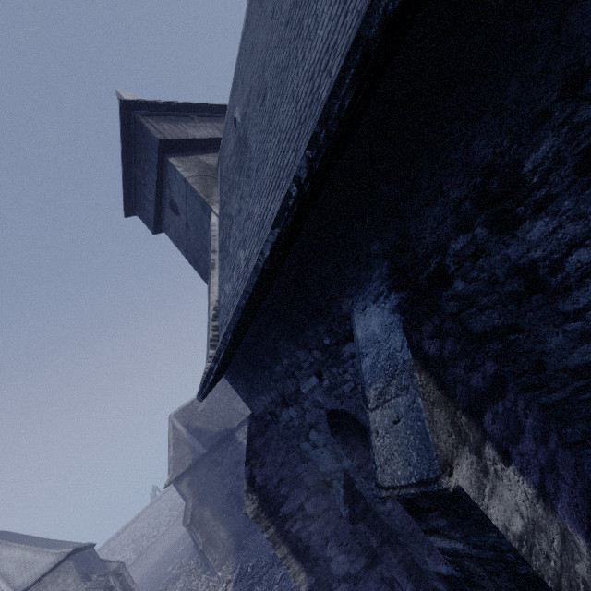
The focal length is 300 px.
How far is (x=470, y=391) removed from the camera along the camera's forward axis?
7.04ft

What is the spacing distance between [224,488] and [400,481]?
25.7 meters

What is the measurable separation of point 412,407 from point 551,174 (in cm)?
168

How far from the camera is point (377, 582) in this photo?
514 cm

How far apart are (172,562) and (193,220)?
51917 mm

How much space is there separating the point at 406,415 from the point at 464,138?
6.28 ft

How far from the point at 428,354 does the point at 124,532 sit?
8292cm

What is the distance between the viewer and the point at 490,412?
212cm

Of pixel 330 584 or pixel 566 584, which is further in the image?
pixel 330 584

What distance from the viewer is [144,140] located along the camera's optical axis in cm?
922

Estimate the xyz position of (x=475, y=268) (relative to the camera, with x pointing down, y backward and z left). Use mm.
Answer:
(-209, -2262, -1375)

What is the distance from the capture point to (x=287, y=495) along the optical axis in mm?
5531

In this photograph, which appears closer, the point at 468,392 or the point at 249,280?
the point at 468,392

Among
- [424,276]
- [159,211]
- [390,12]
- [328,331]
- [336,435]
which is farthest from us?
[159,211]

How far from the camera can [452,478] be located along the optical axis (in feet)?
5.52

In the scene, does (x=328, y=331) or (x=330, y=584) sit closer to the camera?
(x=328, y=331)

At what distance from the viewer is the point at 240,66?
7.27 metres

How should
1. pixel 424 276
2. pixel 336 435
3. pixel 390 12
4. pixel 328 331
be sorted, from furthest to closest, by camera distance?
1. pixel 336 435
2. pixel 328 331
3. pixel 424 276
4. pixel 390 12

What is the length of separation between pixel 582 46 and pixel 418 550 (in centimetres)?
568

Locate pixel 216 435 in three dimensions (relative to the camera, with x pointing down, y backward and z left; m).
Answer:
(11.53, -24.36, 6.51)

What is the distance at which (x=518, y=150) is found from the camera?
1.83 m

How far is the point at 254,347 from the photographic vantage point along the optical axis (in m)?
5.04

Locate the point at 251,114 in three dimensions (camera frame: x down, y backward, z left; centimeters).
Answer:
(-333, -545, 81)
